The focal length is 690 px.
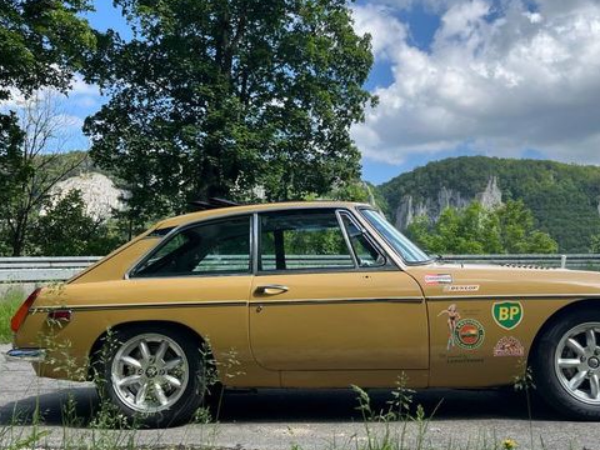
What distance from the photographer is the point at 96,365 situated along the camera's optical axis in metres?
4.97

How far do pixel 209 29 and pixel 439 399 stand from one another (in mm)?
26899

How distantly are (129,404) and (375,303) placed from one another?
6.01 feet

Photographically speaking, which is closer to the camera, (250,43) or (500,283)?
(500,283)

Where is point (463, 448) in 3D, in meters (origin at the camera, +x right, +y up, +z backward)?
(0.97, -1.32, -4.05)

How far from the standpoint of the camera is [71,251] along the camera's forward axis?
29.4 metres

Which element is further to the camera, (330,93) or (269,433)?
(330,93)

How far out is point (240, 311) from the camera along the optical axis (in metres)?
4.82

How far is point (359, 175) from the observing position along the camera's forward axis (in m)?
32.0

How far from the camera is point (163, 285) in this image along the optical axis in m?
4.99

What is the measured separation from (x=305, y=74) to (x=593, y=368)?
27.3m

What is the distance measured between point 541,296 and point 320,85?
90.8 feet

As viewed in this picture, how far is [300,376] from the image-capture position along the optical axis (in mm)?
4791

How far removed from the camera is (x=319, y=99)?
1211 inches

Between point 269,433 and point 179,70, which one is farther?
point 179,70

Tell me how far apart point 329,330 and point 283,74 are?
89.7 ft

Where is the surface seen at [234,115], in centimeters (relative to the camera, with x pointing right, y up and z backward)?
(-273, 457, -2876)

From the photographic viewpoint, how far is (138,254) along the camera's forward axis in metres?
5.22

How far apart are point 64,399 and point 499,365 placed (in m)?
3.60

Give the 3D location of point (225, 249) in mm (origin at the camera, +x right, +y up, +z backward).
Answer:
(-563, -185, -5244)

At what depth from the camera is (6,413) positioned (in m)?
5.42
